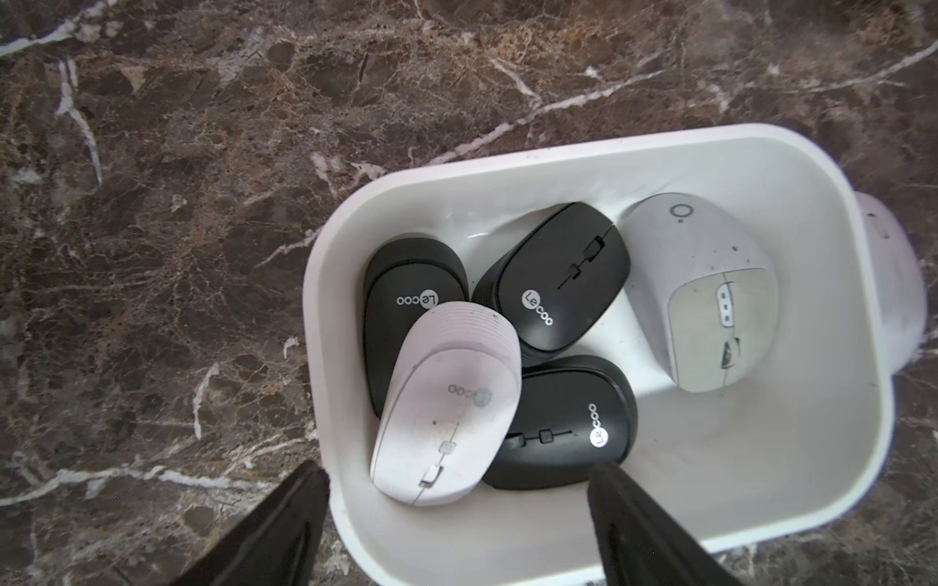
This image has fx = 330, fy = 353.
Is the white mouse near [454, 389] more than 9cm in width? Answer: No.
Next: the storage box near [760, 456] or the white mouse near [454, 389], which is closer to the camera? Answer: The white mouse.
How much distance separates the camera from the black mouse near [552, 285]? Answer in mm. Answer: 168mm.
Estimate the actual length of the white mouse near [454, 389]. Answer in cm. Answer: 9.4cm.
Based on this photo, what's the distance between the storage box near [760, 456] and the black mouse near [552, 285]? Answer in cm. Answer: 14.0cm.
